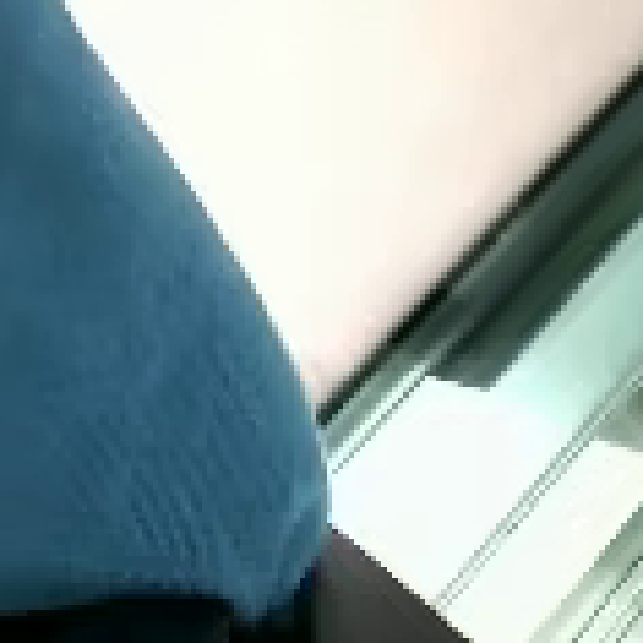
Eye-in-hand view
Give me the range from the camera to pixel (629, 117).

0.385 meters

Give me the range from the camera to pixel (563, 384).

0.384 meters

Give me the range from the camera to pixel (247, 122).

0.312 meters

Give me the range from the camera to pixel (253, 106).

0.312 meters

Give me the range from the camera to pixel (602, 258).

0.385 meters

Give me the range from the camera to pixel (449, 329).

0.360 meters

